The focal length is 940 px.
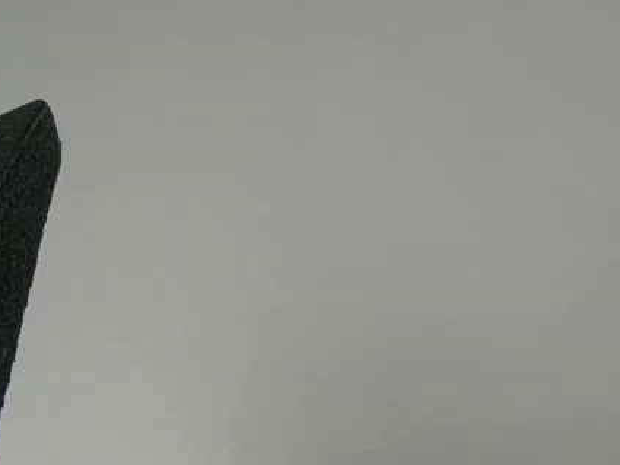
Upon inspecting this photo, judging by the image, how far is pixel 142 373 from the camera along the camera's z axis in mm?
259

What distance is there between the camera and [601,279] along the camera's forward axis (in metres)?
0.269

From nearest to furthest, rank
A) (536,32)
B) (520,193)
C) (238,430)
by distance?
(238,430), (520,193), (536,32)

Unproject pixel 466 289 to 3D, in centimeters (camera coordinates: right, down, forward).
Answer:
(4.5, 1.6, 27.0)

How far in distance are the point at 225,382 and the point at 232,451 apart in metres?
0.021

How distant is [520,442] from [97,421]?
0.108 metres

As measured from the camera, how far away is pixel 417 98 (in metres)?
0.334

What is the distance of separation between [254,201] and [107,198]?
0.048 m

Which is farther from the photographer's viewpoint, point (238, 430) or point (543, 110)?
point (543, 110)

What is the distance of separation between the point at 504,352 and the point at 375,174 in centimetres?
8.0

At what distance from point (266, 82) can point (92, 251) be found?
96 mm

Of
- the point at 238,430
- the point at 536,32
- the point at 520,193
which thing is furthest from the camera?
the point at 536,32

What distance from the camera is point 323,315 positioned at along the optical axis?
0.878ft

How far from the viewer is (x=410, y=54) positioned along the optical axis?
0.353 meters

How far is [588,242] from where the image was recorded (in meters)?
0.279

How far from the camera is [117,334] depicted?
0.883ft

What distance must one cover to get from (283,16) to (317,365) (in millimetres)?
173

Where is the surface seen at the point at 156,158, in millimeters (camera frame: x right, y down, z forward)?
(-51, -26, 322)

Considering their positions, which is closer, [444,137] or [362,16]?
[444,137]

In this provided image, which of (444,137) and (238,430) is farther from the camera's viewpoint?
(444,137)

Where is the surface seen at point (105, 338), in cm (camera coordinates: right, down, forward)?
(-5.6, 2.9, 26.9)

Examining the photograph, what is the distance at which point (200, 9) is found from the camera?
385mm

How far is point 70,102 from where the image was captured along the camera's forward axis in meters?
0.347
